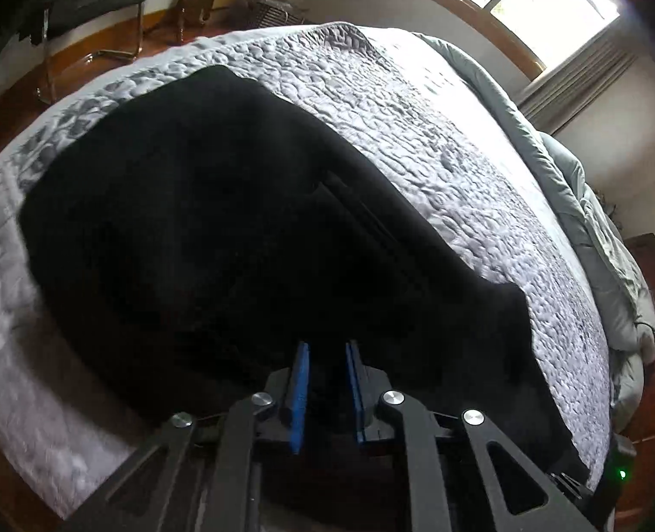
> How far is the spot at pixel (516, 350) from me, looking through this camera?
194mm
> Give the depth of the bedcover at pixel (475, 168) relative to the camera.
371mm
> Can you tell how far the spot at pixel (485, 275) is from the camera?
240mm
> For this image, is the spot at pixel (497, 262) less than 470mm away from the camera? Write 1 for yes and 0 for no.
1
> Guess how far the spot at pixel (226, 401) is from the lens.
101mm
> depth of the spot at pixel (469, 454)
48mm
